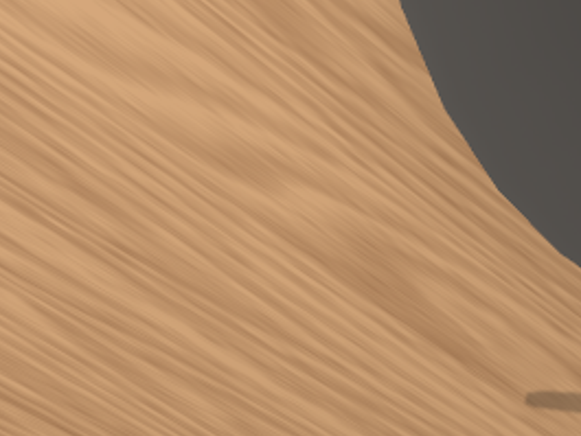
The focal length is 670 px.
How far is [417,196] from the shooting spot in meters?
0.136

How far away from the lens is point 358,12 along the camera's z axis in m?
0.123

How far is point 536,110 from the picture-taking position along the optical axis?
11.2 cm

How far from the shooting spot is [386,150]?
0.435 feet

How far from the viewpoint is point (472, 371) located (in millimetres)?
151
